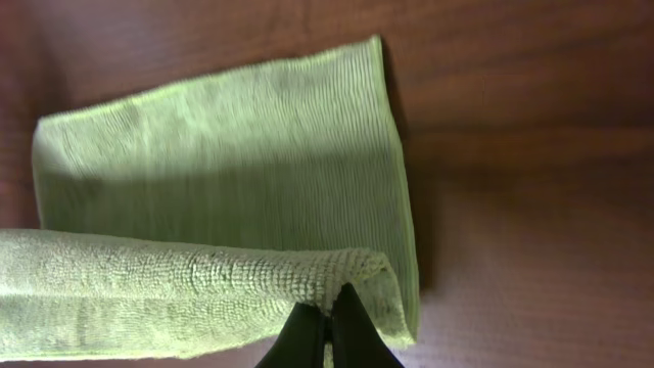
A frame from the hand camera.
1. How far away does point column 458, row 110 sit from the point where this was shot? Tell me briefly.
Roughly 14.8 cm from the viewpoint.
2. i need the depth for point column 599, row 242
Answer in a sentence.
I'd estimate 12.6 cm.
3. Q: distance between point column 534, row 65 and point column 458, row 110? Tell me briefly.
Somewhere around 3.4 cm.
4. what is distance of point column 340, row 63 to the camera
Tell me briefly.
Close to 17.1 cm.
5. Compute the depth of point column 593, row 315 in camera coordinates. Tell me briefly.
Roughly 12.6 cm.
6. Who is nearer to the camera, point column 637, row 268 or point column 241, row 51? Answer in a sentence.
It looks like point column 637, row 268 is nearer.
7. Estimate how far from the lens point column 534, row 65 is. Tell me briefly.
Depth: 13.7 cm.
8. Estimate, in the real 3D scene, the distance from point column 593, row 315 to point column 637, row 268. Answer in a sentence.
It's about 2.3 cm.
